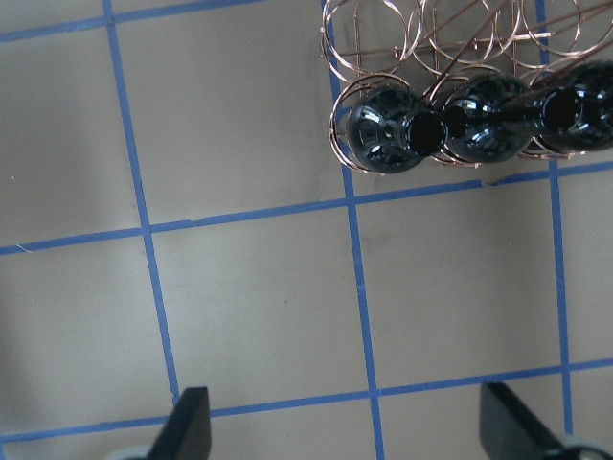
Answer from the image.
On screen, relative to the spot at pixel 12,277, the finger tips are lower.
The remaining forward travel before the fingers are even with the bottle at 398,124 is 5.0 in.
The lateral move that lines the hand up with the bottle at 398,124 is 1.7 in right.
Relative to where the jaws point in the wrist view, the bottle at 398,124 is 4.3 in up.
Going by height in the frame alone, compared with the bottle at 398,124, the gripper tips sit lower.
